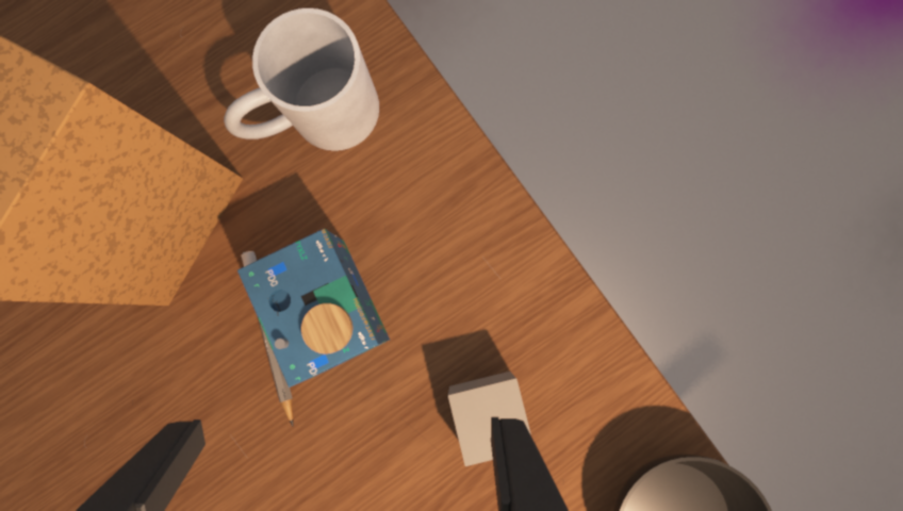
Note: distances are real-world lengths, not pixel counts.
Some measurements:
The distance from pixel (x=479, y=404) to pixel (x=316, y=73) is 0.27m.
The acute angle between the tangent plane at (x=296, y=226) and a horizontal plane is 0°.
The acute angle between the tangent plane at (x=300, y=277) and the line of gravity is 90°.
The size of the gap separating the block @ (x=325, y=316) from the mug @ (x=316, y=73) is 0.07m.
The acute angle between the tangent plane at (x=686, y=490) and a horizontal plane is 0°.
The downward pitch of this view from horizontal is 84°.
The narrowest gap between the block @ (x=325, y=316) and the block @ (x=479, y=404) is 0.05m.
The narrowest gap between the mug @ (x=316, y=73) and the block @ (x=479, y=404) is 0.19m.
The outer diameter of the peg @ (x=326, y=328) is 0.03m.
